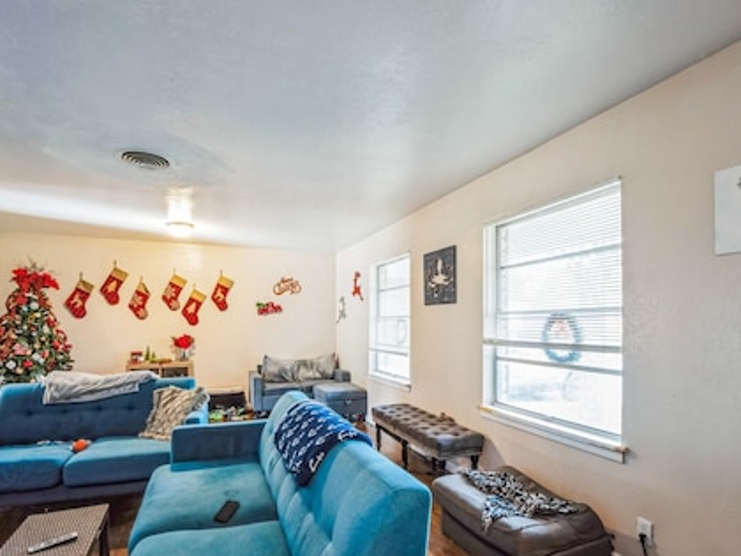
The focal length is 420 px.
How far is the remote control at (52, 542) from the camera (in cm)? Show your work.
Opposite edges: (26, 552), (78, 535)
Physical size across the view ≈ 24.4 cm
Size in the image = sqrt((78 - 26)^2 + (552 - 535)^2) = 55 px
Distance from the camera = focal length * physical size / size in the image = 420 * 24.4 / 55 = 186.3 cm
